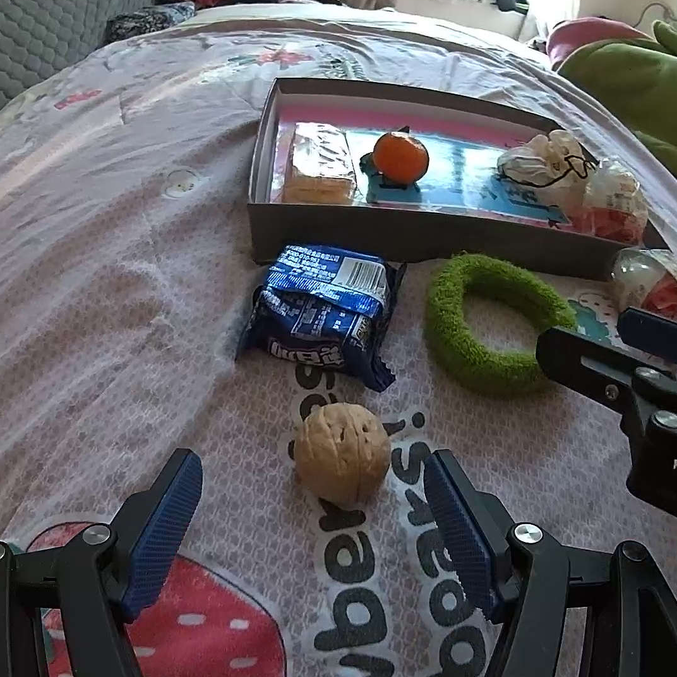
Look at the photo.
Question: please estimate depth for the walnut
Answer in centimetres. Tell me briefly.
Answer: About 11.8 cm.

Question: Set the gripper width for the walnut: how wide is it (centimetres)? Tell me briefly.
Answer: 3.1 cm wide.

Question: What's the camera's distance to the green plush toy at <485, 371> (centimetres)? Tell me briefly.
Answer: Roughly 14.1 cm from the viewpoint.

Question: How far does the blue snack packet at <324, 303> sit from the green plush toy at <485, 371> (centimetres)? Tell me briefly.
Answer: Around 6.9 cm, point to point.

